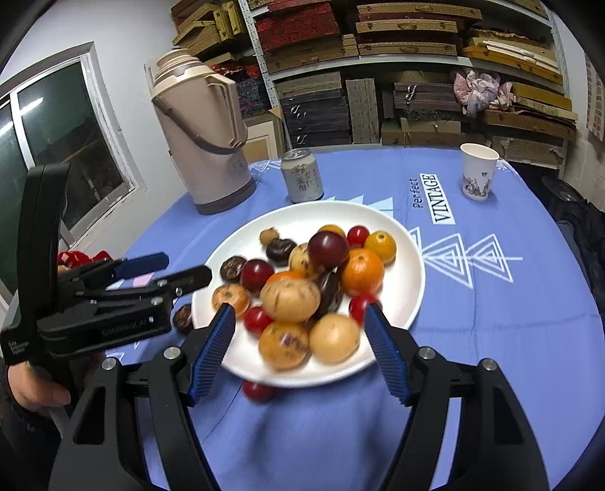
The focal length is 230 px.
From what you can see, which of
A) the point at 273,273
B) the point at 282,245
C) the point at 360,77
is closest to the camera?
the point at 273,273

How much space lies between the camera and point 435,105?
0.887 metres

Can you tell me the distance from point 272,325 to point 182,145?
394 mm

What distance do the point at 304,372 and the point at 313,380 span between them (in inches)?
1.12

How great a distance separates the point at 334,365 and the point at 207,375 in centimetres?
12.6

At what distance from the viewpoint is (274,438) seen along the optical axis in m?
0.145

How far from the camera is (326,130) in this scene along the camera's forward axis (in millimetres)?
1250

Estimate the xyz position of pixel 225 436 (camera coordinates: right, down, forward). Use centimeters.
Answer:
(-6.6, 16.9, 15.0)

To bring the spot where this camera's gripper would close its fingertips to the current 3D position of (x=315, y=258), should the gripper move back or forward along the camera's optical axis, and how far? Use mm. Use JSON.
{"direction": "forward", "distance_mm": 83}

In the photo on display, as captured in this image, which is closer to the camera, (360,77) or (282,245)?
(282,245)

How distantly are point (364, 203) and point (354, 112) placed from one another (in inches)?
40.94

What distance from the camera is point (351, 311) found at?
0.639ft

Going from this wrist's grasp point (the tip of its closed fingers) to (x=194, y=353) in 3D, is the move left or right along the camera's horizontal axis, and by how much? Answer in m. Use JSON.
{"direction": "left", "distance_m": 0.042}

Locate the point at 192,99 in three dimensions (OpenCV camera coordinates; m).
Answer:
(-0.202, -0.284, 0.341)

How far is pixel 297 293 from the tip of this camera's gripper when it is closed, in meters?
0.038

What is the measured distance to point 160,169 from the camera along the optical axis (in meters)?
1.269

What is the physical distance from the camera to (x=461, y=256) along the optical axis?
0.237m

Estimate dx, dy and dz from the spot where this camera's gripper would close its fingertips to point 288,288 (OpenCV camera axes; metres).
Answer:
(-0.009, -0.007, 0.041)

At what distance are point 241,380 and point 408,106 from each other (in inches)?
52.44

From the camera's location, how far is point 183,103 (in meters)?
0.337

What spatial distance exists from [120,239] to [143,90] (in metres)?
0.968

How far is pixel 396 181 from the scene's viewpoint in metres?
0.405

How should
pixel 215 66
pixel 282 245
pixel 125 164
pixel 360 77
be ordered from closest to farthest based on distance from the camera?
pixel 282 245
pixel 360 77
pixel 125 164
pixel 215 66

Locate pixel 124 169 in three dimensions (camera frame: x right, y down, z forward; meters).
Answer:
(-1.095, -0.502, 1.097)

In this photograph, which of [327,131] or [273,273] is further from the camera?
[327,131]

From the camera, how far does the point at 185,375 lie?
6.7 centimetres

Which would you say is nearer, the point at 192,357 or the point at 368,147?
the point at 192,357
